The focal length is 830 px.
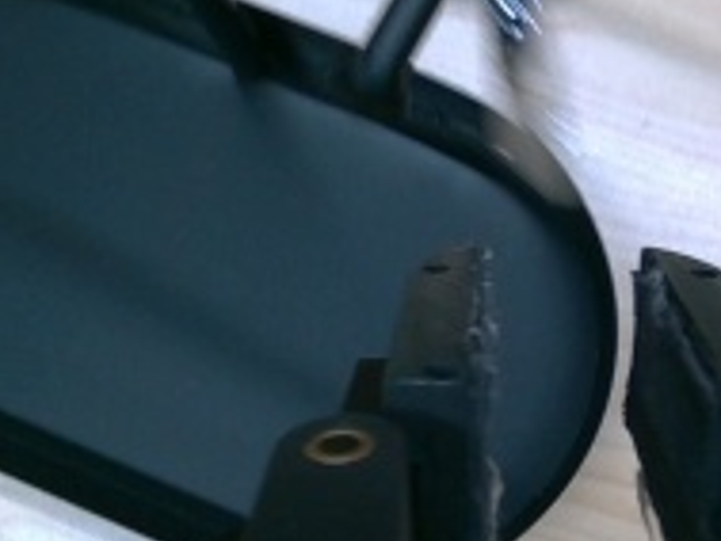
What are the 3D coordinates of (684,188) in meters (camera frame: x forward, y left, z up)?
(0.266, -0.109, 0.028)

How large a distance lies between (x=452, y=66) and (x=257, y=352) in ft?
0.382

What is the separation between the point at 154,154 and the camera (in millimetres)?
290

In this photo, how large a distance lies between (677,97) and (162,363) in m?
0.192

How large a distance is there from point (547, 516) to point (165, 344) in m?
0.133

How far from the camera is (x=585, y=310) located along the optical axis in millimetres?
258

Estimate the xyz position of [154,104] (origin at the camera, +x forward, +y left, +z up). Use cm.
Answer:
(29.3, 6.7, 5.5)

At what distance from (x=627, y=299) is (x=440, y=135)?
0.082 meters

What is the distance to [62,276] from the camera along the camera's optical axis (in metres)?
0.287

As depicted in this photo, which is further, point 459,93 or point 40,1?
point 40,1

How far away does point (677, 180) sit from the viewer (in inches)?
10.50

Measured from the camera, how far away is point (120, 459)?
0.273m

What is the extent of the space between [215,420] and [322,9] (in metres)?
0.145

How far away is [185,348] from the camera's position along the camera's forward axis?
0.276 meters

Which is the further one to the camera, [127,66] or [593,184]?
[127,66]

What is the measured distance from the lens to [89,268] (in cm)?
28.6

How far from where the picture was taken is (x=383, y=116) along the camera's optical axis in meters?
0.279

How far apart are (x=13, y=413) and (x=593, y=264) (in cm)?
18.9

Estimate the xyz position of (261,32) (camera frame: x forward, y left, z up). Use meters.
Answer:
(0.278, 0.031, 0.077)

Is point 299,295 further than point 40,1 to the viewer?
No

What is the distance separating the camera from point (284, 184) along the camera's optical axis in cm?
28.2
